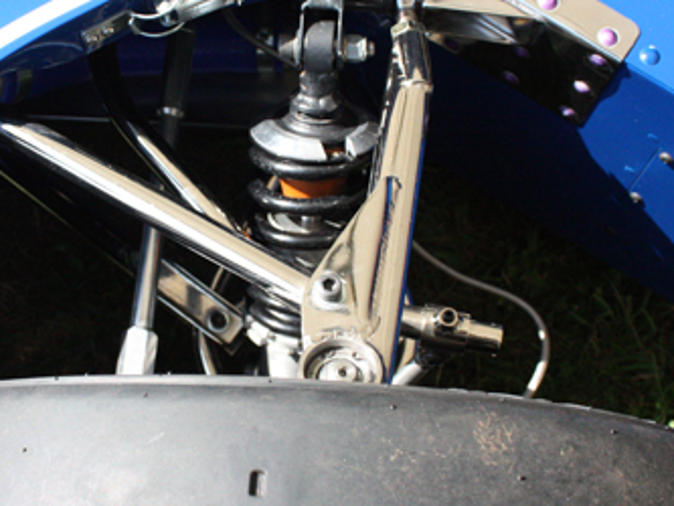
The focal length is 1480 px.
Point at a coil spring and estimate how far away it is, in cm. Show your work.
Pixel: (300, 219)
Endpoints: (268, 326), (316, 162)
Apparent size = sqrt((316 - 268)^2 + (326 - 162)^2) = 171 px
Physical size ≈ 12.1 cm
Depth = focal length * physical size / apparent size = 1480 * 12.1 / 171 = 104.7 cm
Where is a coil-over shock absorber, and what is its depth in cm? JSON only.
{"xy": [306, 166], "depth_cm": 102.0}
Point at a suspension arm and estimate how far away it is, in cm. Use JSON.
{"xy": [375, 231], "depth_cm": 89.1}
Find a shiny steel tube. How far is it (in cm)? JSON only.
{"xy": [154, 209], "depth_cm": 97.5}
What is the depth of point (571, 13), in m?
0.949
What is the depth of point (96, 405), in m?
0.811
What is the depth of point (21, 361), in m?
1.377
